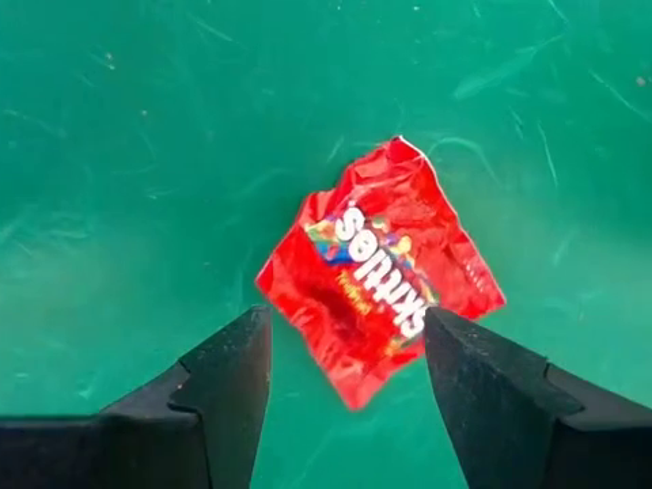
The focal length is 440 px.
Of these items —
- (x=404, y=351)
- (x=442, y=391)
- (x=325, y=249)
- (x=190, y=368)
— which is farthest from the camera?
(x=404, y=351)

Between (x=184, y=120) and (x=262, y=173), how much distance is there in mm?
33

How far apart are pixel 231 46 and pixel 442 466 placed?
187 mm

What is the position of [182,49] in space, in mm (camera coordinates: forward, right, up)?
(148, -49, 66)

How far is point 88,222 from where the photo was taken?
0.505 feet

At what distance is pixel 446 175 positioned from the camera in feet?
0.547

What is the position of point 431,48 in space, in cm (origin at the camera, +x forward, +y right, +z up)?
(15.8, 3.7, 7.0)

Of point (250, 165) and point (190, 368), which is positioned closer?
point (190, 368)

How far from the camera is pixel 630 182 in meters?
0.177

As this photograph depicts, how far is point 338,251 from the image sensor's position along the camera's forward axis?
0.501 ft

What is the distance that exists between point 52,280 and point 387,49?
147mm

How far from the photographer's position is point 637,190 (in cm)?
17.8

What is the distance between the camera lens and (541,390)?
0.066 metres

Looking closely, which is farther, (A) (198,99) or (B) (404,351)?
(B) (404,351)

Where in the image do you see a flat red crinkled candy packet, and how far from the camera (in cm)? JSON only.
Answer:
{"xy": [381, 265], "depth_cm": 15.9}

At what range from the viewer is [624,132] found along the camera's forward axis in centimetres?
17.3

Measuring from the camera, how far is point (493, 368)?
0.074 meters

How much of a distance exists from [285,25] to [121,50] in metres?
0.056
